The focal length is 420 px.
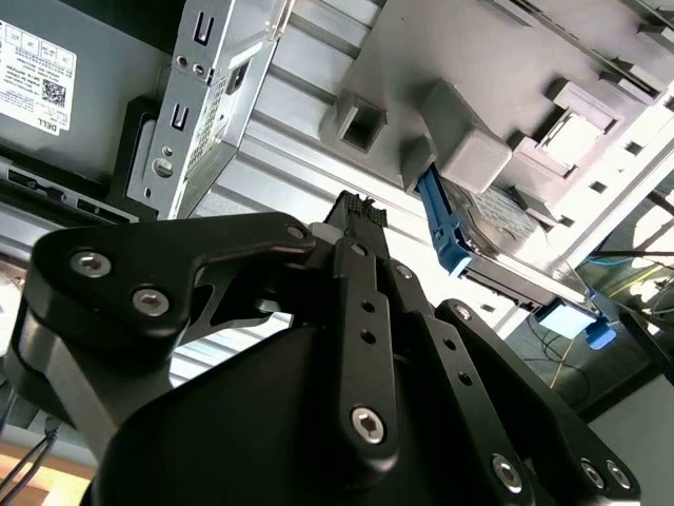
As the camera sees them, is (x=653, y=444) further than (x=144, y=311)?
Yes

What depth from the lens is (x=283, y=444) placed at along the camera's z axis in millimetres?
63

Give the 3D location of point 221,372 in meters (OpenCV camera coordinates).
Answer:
(-0.019, 0.021, 0.071)

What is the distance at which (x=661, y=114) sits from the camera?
333 mm

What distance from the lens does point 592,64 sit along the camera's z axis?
1.013 ft

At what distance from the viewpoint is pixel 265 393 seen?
7.0 cm

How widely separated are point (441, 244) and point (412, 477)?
186 millimetres

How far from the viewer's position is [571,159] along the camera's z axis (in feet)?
1.10

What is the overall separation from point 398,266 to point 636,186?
349 mm

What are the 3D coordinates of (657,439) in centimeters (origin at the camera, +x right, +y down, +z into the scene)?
(118.5, 69.1, 151.6)

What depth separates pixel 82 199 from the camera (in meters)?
0.21

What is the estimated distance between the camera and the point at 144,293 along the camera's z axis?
0.07 m

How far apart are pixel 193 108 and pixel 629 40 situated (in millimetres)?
312

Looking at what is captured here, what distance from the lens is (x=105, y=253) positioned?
0.08 m

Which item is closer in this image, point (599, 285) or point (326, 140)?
point (326, 140)

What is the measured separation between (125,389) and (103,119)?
0.17 m

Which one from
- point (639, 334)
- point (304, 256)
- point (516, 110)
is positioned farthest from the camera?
point (639, 334)

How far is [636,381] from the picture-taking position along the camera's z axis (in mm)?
1641

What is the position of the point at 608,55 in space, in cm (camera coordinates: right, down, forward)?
(20.0, -14.4, 30.3)

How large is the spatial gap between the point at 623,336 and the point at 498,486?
6.065 feet

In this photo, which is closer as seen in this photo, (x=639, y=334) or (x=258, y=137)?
(x=258, y=137)

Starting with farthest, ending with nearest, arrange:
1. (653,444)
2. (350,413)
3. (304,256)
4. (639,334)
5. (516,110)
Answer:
1. (653,444)
2. (639,334)
3. (516,110)
4. (304,256)
5. (350,413)

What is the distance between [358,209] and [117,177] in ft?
0.40
